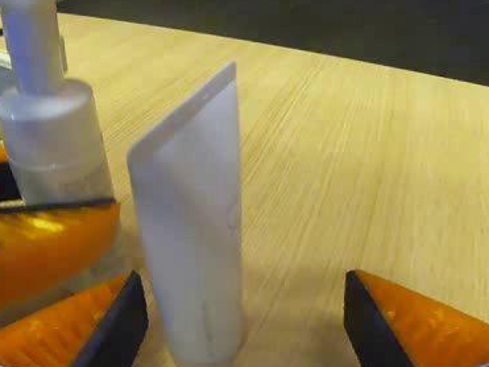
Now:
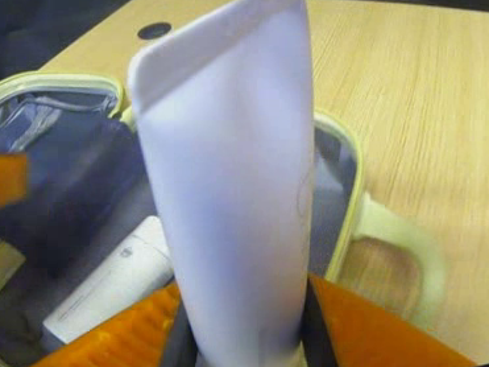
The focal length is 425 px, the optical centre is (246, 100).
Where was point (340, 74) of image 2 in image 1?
[107, 69]
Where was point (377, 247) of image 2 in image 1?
hidden
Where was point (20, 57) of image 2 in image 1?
out of view
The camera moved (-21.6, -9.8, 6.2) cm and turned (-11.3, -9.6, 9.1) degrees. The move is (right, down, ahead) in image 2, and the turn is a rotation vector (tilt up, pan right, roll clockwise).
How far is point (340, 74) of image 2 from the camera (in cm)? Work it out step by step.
In image 1: (107, 69)
Lens distortion: too large to triangulate
Depth ≈ 48.8 cm
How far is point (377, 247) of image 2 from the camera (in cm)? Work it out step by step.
In image 1: hidden, so can't triangulate
Depth ≈ 29.3 cm
